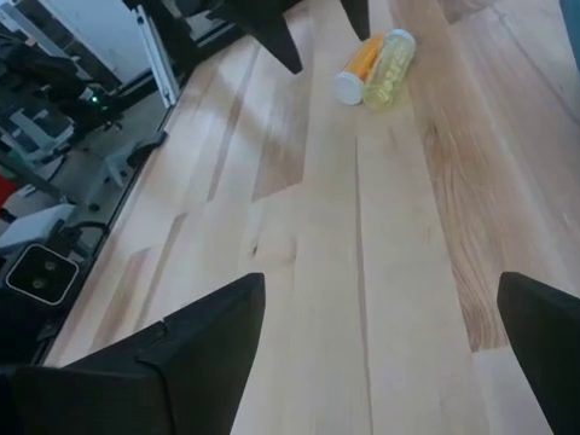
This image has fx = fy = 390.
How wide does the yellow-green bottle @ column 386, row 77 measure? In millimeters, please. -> I'd estimate 23 millimeters.
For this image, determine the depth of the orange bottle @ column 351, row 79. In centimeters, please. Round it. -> Roughly 29 centimeters from the viewpoint.
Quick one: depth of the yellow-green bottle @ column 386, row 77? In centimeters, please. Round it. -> Estimated at 29 centimeters.
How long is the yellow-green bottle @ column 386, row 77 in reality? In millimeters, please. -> Approximately 65 millimeters.
